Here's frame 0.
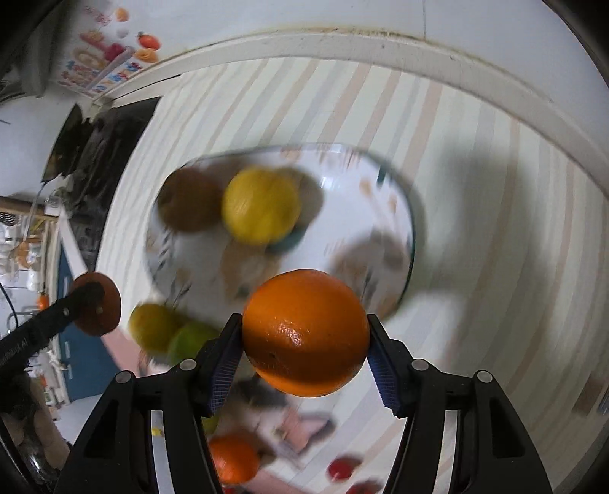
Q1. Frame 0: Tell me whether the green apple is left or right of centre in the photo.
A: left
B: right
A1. A

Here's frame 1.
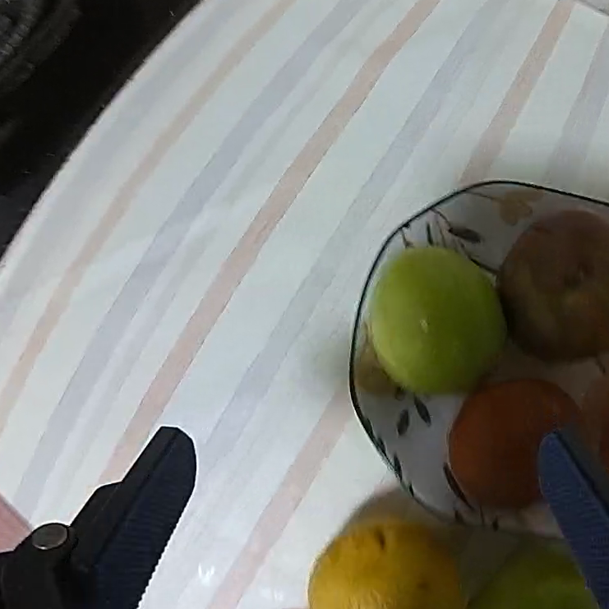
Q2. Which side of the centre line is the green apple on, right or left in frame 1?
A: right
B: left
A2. A

